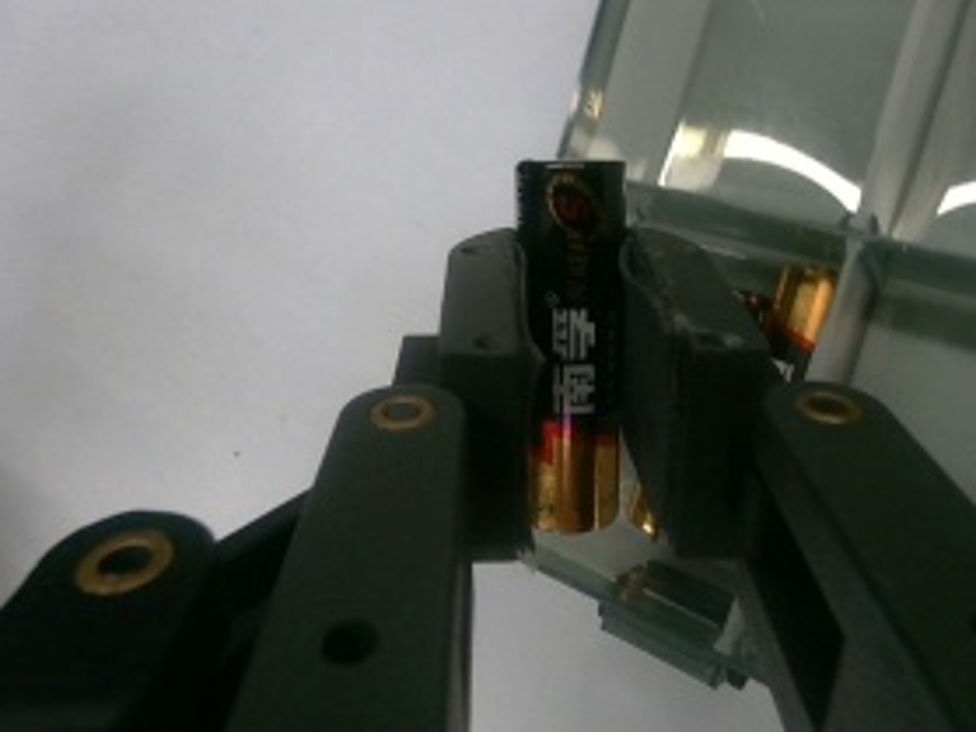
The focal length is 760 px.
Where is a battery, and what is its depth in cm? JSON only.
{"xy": [571, 215], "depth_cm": 10.7}
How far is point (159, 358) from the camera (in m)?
0.237
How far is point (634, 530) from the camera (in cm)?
15.4
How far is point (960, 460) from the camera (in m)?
0.133
